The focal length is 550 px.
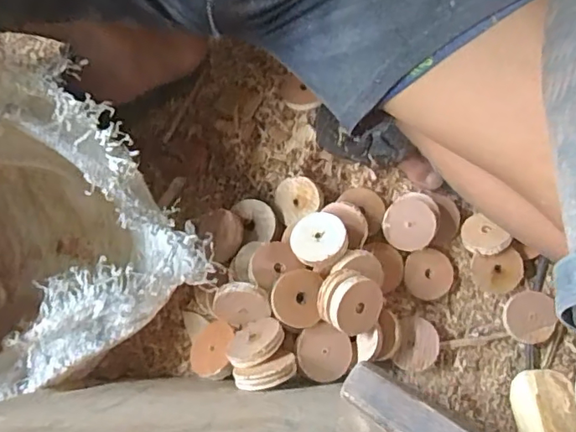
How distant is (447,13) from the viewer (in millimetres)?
336

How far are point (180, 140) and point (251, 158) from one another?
0.254 feet

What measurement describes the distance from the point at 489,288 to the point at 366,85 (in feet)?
0.906

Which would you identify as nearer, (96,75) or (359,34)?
(359,34)

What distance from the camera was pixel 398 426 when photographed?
231mm

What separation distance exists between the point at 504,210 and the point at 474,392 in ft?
0.837

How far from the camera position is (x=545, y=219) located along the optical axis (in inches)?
12.88

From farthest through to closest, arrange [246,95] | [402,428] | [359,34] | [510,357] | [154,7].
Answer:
[246,95] > [510,357] > [154,7] > [359,34] > [402,428]

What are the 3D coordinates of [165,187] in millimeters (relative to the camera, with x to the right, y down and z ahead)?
(-123, -29, 580)

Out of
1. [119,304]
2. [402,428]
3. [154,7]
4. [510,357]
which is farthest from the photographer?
[510,357]

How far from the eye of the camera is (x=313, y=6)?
390 mm

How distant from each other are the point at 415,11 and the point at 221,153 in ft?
0.960

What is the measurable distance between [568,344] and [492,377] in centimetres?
8.8

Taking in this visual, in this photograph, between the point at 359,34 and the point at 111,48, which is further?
the point at 111,48

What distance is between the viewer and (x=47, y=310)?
0.472 meters

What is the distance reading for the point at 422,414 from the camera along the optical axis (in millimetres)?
226

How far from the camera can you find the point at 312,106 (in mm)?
579

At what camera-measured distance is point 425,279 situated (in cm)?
54.2

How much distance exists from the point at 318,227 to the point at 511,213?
0.195 m

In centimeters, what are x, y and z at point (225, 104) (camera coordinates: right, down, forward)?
(-6.5, -12.0, 60.4)

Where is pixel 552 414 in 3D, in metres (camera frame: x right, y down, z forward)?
(0.110, 0.082, 0.217)

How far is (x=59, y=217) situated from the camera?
56.2 cm

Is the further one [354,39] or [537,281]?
[537,281]
